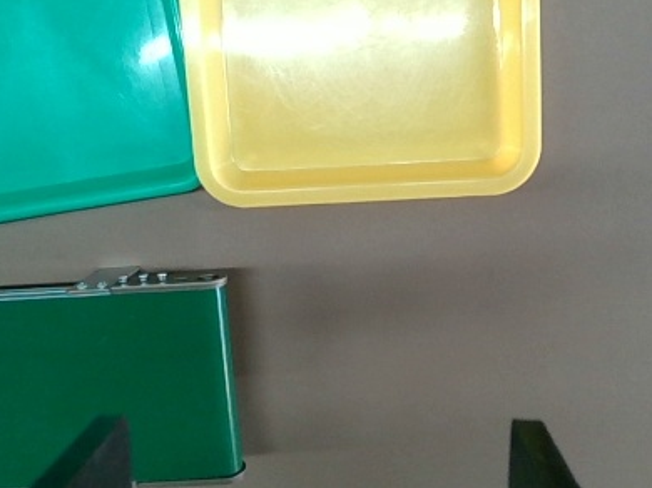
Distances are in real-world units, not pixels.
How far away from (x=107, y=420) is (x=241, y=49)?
40.0cm

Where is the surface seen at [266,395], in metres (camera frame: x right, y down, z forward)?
(-0.050, 0.129, 0.568)

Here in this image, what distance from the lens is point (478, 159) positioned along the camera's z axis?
1.669 ft

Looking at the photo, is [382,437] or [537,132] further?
[382,437]

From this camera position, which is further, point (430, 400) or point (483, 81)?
point (430, 400)

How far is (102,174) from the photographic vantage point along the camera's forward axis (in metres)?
0.53

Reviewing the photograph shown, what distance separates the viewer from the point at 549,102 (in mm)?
495

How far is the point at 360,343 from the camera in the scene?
0.55 metres

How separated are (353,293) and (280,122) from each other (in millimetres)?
152

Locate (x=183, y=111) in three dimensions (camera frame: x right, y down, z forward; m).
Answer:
(-0.113, -0.106, 0.516)

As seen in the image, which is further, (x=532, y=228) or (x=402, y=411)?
(x=402, y=411)

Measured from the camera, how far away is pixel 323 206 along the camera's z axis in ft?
1.73

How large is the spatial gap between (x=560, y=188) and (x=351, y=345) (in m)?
0.22

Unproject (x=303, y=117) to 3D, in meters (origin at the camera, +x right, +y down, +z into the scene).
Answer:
(-0.017, -0.101, 0.512)

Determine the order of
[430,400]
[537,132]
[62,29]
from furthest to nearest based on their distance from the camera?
[430,400], [62,29], [537,132]

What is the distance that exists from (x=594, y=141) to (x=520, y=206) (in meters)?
0.08

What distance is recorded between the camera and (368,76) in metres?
0.50

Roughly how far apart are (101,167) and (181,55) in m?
0.11

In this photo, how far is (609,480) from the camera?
567 mm

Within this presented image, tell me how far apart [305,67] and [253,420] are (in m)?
0.30

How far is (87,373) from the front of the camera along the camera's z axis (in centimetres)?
50.0

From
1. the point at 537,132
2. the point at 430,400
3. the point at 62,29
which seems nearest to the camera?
the point at 537,132

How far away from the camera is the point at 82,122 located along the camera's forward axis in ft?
1.72
